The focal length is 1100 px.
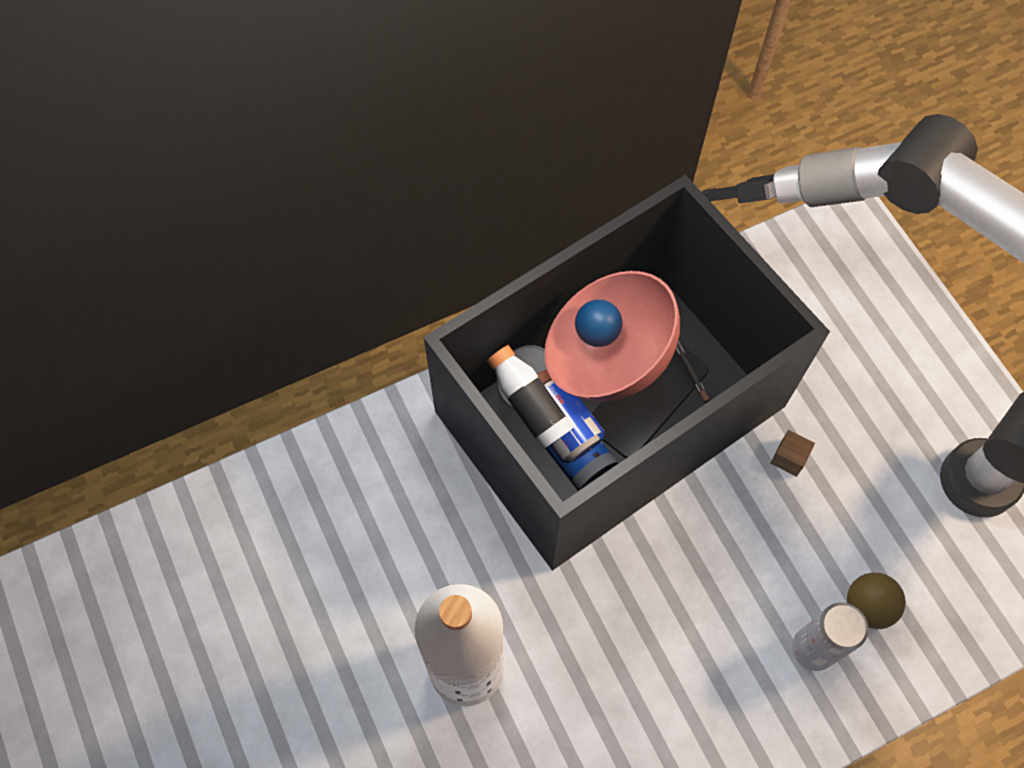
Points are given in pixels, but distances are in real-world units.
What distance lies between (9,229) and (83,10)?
358mm

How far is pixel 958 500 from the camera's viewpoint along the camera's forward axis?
1.375 metres

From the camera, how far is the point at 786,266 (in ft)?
5.033

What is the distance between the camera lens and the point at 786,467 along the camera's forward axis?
140.0cm

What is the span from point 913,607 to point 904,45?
1580 mm

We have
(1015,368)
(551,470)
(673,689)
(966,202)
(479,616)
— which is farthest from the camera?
(1015,368)

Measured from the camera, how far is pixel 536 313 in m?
1.355

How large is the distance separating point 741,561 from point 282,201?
833 millimetres

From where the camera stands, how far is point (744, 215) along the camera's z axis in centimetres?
228.6

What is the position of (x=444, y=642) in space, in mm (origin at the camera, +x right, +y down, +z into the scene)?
(-65, 247, 1053)

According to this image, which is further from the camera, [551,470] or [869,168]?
[551,470]

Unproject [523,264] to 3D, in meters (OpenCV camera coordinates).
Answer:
(0.022, -0.233, 2.144)

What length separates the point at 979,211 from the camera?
3.729 ft

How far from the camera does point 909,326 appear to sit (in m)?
1.497

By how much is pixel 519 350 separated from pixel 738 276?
0.281 m

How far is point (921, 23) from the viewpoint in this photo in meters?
2.497

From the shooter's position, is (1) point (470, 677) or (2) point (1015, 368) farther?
(2) point (1015, 368)

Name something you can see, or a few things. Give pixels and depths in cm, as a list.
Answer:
- bowl (628, 351): 130.6 cm
- ball (877, 599): 127.8 cm
